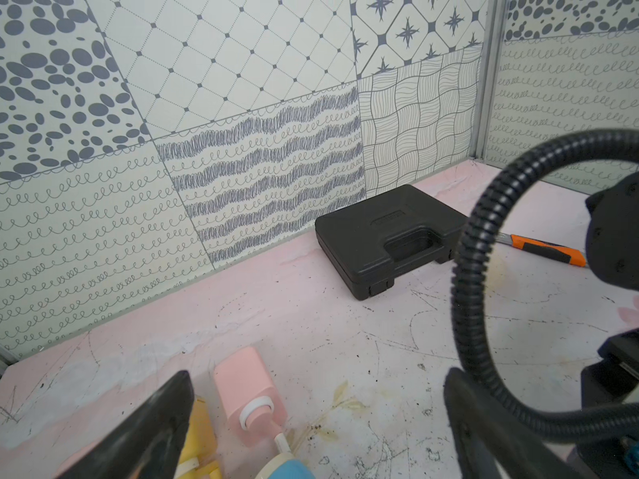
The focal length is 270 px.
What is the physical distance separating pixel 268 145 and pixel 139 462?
52.9 cm

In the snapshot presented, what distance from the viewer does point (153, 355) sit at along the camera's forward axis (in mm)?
435

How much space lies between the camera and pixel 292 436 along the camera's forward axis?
0.31 meters

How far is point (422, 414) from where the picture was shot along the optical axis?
0.31 metres

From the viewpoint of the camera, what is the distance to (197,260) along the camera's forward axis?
0.58 metres

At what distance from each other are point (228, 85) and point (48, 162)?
0.985 ft

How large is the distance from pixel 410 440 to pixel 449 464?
0.04 m

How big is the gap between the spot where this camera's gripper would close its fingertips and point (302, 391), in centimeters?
28.7

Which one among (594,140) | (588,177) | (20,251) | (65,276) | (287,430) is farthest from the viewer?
(588,177)

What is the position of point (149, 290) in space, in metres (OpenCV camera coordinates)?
(-0.357, 0.099, 0.564)

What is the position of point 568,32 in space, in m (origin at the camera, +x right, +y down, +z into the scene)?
(0.516, -0.400, 0.547)

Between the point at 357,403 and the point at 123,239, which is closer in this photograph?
the point at 357,403

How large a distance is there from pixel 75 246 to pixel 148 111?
26.0 cm

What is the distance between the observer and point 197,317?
482 millimetres

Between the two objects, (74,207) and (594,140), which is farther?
(74,207)

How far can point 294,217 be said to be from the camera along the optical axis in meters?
0.64

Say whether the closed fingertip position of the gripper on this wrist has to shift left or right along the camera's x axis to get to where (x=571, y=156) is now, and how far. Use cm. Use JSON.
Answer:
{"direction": "right", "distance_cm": 8.1}

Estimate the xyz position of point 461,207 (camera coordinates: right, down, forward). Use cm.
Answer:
(31.3, -6.6, 59.5)

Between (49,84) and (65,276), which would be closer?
(49,84)

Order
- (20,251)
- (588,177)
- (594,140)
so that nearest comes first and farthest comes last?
(594,140) → (20,251) → (588,177)

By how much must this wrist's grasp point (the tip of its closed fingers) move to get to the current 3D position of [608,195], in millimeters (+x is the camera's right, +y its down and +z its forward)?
(168, -72, 60)

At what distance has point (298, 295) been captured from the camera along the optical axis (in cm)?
47.9

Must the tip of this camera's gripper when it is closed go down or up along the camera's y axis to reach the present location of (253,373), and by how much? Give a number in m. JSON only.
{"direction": "down", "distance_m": 0.088}

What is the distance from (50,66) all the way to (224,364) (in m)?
0.45

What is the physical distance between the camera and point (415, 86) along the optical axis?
2.085ft

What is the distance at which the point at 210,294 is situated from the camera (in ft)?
1.72

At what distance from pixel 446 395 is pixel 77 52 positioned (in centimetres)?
56.2
